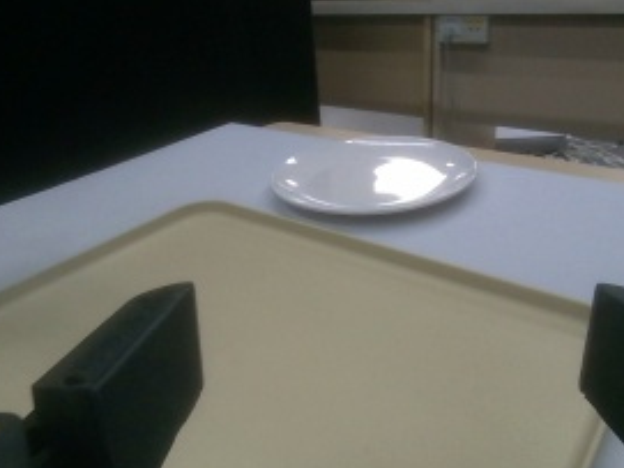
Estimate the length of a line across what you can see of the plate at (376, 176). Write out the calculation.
Real span ≈ 20.4 cm
Edges: (272, 175), (475, 175)
Span in pixels = 475 - 272 = 203 px
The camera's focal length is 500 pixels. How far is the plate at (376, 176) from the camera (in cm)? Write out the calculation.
Depth = focal length · real span / span in pixels = 500 · 20.4 / 203 = 50.2 cm
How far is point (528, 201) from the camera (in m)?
0.456
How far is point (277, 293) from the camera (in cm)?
35.3
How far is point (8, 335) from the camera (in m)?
0.328
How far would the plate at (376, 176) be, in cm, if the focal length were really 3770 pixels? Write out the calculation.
Depth = focal length · real span / span in pixels = 3770 · 20.4 / 203 = 378.9 cm
